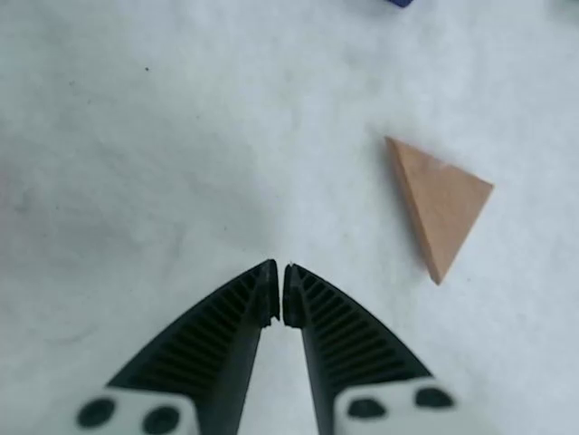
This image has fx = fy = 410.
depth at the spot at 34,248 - 15.1 cm
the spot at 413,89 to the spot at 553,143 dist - 5.1 cm
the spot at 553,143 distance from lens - 13.8 cm
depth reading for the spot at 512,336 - 15.9 cm
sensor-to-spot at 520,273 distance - 15.1 cm
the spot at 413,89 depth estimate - 13.3 cm
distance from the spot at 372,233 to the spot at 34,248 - 12.2 cm
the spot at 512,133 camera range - 13.6 cm
